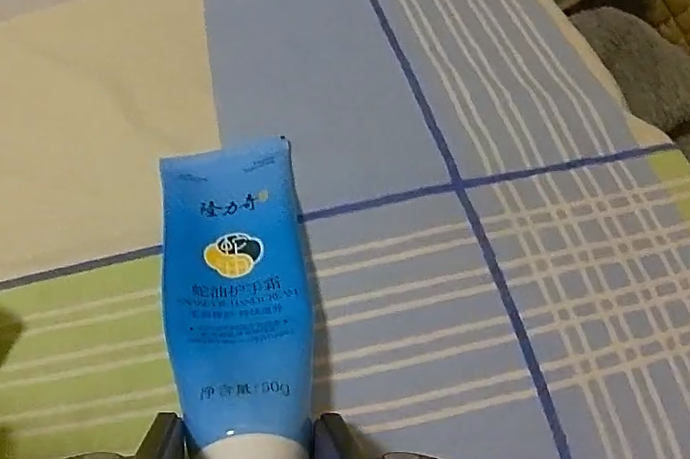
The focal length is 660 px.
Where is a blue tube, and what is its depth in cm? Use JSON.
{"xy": [237, 307], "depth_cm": 16.3}
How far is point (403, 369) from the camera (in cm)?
18.0
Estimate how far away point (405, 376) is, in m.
0.179
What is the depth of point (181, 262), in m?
0.182
